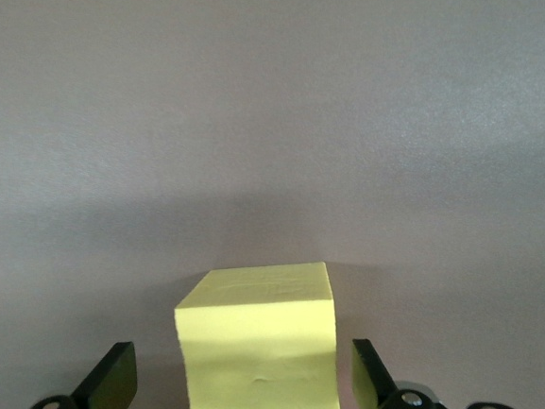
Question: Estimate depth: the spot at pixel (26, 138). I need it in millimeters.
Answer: 204 millimeters

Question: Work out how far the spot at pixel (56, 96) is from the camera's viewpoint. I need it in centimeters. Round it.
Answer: 20 centimeters

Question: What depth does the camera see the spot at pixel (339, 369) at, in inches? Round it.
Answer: 8 inches

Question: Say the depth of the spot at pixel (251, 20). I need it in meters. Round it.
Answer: 0.19 meters

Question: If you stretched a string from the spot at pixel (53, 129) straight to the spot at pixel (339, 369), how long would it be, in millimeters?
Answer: 207 millimeters

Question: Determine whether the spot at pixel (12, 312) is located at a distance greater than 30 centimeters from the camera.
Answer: no

